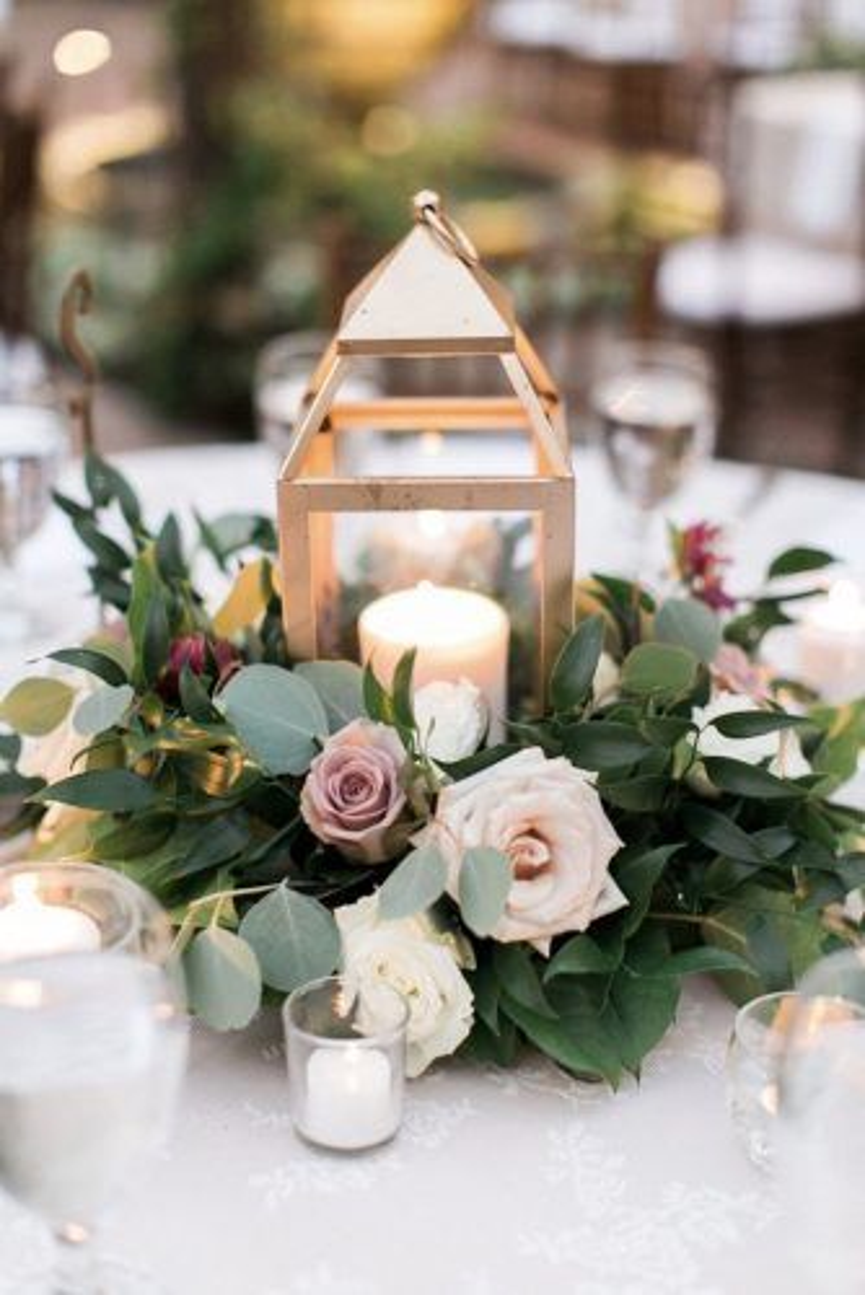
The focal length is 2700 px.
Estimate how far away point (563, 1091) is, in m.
1.200
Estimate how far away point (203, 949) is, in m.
1.162
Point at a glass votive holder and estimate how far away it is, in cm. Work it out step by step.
Pixel: (345, 1063)
Opposite edges: (340, 977), (350, 1148)
Span in pixels = sqrt((350 - 340)**2 + (1148 - 977)**2) = 171 px
Actual span ~ 7.3 cm
Depth = focal length * actual span / span in pixels = 2700 * 7.3 / 171 = 115.3 cm
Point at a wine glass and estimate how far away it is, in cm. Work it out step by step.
Pixel: (653, 428)
Opposite edges: (638, 573), (659, 343)
Span in pixels = sqrt((659 - 638)**2 + (573 - 343)**2) = 231 px
Actual span ~ 14.6 cm
Depth = focal length * actual span / span in pixels = 2700 * 14.6 / 231 = 170.6 cm
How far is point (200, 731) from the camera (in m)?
1.226
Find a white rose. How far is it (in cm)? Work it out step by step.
Pixel: (534, 843)
Opposite edges: (475, 775), (596, 915)
Span in pixels = sqrt((596 - 475)**2 + (915 - 775)**2) = 185 px
Actual span ~ 8.1 cm
Depth = focal length * actual span / span in pixels = 2700 * 8.1 / 185 = 118.2 cm
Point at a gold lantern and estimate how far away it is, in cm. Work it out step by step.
Pixel: (426, 327)
Opposite edges: (317, 653), (436, 198)
Span in pixels = sqrt((436 - 317)**2 + (653 - 198)**2) = 470 px
Actual span ~ 22.1 cm
Depth = focal length * actual span / span in pixels = 2700 * 22.1 / 470 = 127.0 cm
